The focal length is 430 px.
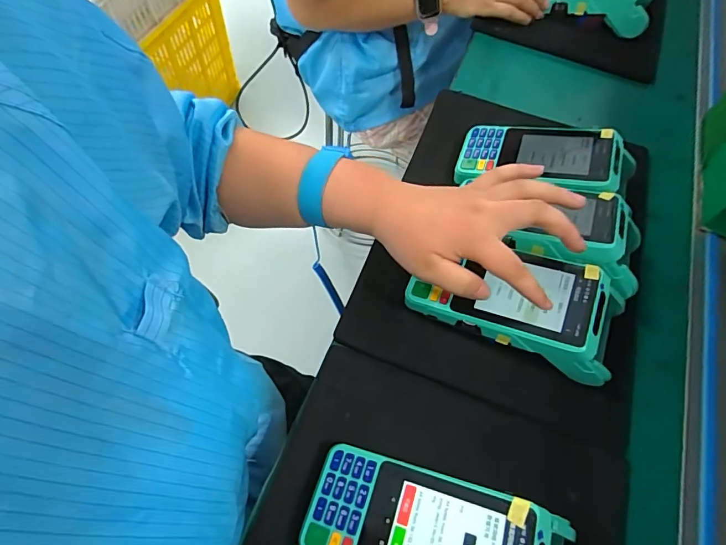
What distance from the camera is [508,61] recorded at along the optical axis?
607 millimetres

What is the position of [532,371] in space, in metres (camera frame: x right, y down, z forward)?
(0.145, 0.085, 0.370)

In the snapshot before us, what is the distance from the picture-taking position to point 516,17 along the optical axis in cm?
58.1

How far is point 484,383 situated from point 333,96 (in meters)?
0.626

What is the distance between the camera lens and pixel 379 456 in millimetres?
303

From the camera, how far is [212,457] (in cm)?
21.0

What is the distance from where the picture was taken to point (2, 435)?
0.450 feet

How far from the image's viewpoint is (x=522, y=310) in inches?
13.30

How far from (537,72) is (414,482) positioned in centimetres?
56.3

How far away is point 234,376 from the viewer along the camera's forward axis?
0.779ft

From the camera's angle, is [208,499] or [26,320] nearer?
[26,320]

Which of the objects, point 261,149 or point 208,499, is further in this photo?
point 261,149

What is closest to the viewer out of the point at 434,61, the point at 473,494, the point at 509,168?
the point at 473,494

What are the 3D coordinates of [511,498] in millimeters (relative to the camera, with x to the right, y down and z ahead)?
(92, 140, 269)

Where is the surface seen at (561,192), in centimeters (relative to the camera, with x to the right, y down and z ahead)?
(14.5, -5.9, 31.7)

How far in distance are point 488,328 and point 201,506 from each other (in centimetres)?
23.2

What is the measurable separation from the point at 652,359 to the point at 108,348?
429 mm

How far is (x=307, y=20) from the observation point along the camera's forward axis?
0.650m

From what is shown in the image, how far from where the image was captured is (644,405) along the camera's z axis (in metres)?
0.374

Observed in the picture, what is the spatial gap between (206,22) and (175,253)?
1.434m

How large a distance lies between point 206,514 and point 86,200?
0.149 m

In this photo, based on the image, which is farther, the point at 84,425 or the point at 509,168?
the point at 509,168

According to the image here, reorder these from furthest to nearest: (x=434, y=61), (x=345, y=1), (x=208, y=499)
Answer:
(x=434, y=61)
(x=345, y=1)
(x=208, y=499)
